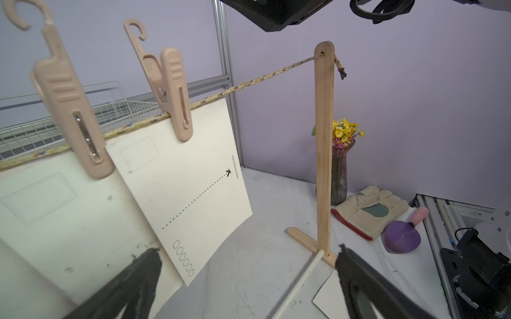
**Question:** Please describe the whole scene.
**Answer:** Sheets of paper hang from a cord by beige clothes pegs, and the cord is tied to a wooden post standing on a pale surface. Behind the post are a vase of yellow flowers, a pair of gloves and a purple object with a pink handle. A lilac wall and a wire rack are in the background, and dark gripper parts show at the edges.

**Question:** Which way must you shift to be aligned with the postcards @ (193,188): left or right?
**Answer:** left

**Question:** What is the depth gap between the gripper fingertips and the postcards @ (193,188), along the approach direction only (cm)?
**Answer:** roughly 6.2 cm

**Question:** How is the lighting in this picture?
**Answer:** Fairly even, soft and slightly dim

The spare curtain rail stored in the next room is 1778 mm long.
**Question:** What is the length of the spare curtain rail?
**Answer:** The spare curtain rail is 1778 mm long.

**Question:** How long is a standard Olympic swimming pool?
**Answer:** A standard Olympic swimming pool is 50 metres long.

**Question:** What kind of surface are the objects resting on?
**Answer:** A pale, whitish flat surface

